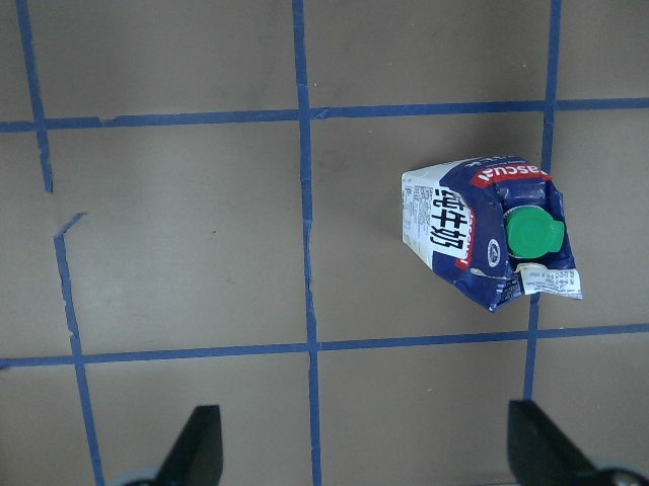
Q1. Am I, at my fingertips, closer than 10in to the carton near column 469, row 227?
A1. Yep.

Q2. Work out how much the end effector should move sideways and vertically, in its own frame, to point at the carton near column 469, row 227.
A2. Right by 3.4in, up by 2.0in.

